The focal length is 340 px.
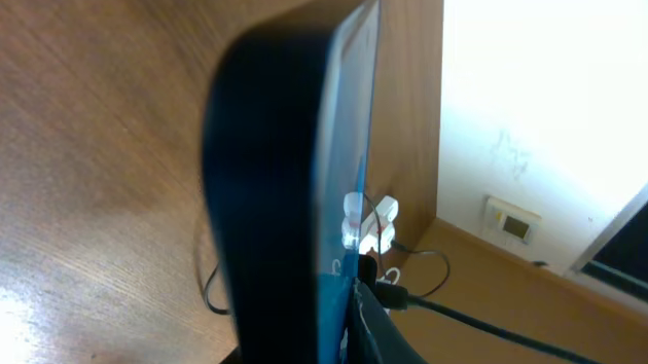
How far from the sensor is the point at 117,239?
281mm

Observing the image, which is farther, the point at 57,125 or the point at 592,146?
the point at 592,146

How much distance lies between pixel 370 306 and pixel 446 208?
0.98 m

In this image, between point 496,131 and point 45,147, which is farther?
point 496,131

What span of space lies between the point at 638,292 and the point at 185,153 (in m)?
1.04

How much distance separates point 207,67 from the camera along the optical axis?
27.8 cm

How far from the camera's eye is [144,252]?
0.31 m

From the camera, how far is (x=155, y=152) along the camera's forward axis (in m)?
0.28

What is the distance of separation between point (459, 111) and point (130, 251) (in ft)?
2.07

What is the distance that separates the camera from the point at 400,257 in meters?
0.95

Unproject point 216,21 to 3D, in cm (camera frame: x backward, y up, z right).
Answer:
(-26.7, 12.9, -8.6)

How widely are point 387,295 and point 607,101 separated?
499mm

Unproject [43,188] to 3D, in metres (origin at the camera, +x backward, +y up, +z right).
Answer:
(-0.226, -0.005, -0.190)

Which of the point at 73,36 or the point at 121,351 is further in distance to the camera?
the point at 121,351

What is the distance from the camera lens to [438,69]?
0.62m

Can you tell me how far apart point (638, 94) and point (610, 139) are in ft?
0.30

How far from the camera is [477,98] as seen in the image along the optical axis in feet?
2.06

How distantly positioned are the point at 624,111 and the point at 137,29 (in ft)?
2.02

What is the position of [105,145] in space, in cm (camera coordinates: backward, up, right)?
(-24.4, 2.7, -16.0)

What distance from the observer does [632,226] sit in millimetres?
663

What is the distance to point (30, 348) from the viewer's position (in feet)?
0.87

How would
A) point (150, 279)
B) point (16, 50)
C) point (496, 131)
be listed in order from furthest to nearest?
point (496, 131) > point (150, 279) > point (16, 50)

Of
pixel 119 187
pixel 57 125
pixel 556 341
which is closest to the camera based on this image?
pixel 57 125
